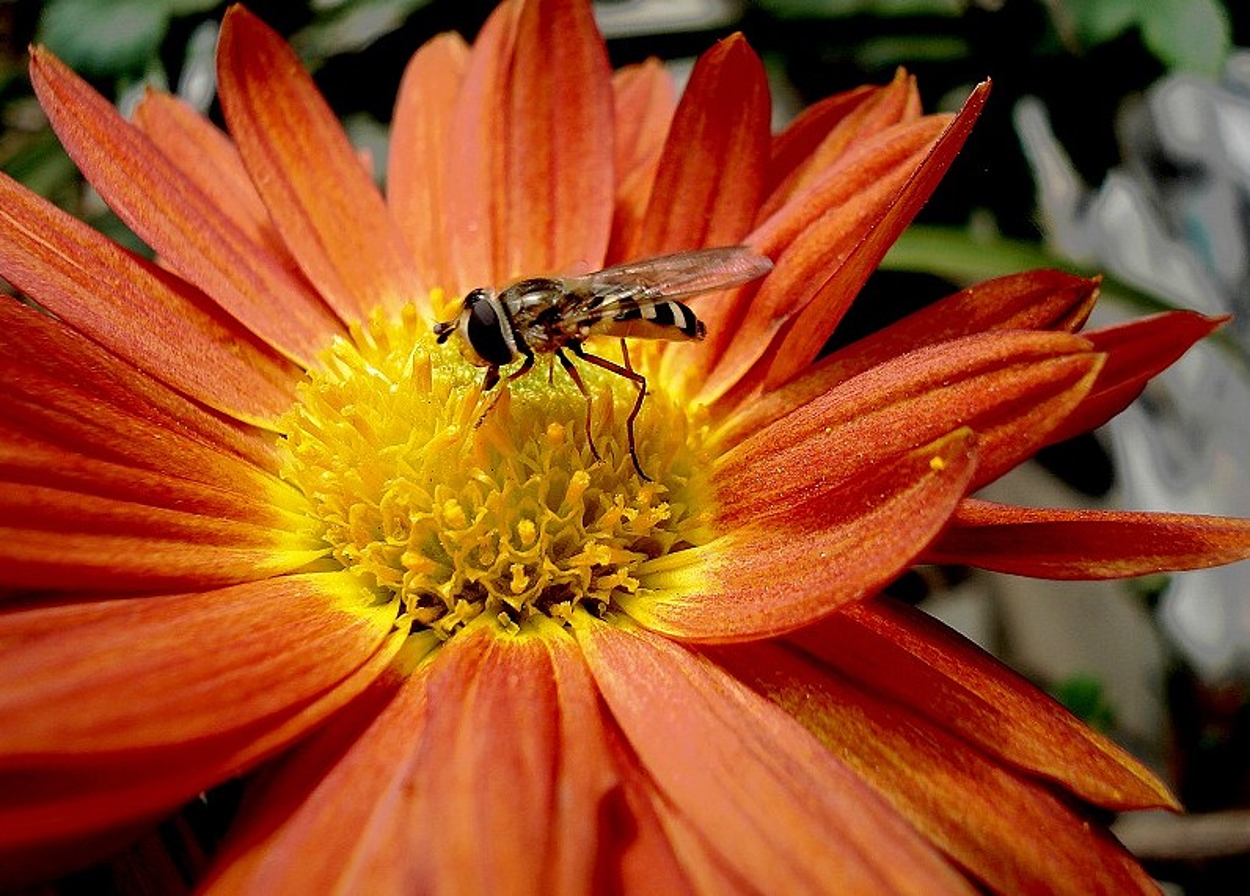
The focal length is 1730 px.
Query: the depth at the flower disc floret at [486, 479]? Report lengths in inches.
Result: Depth: 2.4 in.
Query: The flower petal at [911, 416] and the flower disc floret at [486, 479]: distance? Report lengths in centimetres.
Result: 1.5 cm or so.
